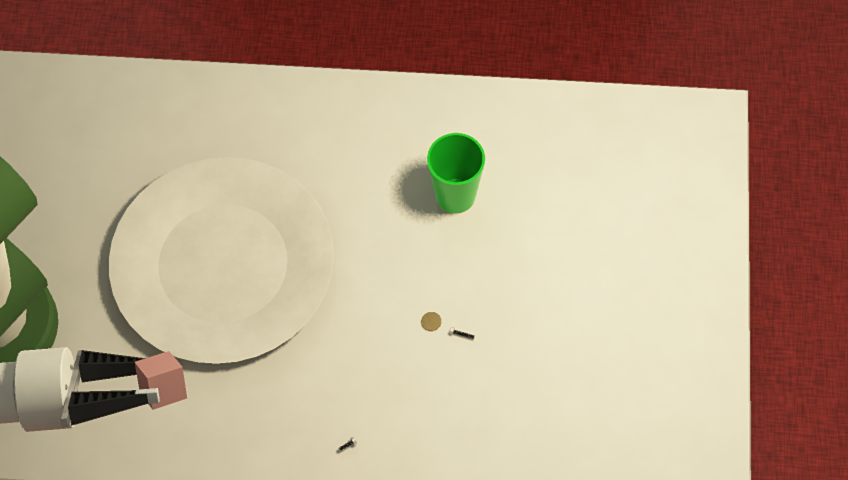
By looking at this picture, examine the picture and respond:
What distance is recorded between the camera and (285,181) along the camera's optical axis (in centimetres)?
205.8

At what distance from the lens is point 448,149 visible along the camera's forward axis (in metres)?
2.014

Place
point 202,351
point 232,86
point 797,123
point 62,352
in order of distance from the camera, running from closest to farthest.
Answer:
point 62,352 < point 202,351 < point 232,86 < point 797,123

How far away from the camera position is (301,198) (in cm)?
205.0

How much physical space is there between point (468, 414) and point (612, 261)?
250 mm

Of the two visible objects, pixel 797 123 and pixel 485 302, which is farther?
pixel 797 123

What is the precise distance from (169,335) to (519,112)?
0.496m

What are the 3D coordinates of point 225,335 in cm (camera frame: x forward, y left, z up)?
(198.8, 22.4, -10.8)

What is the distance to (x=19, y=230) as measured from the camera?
80.97 inches

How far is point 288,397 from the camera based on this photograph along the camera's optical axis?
77.43 inches

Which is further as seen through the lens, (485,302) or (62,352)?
(485,302)

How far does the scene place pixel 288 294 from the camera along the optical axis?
2.009 meters

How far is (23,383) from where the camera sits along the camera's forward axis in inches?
61.33

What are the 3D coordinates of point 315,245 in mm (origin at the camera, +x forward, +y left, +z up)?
(2028, 125, -6)

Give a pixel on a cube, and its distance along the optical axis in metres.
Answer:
(162, 378), 1.574 metres

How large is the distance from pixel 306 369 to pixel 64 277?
305mm

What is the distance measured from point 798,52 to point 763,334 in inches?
20.89

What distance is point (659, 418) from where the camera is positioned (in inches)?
76.78

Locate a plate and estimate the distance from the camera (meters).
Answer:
(221, 260), 2.033 meters
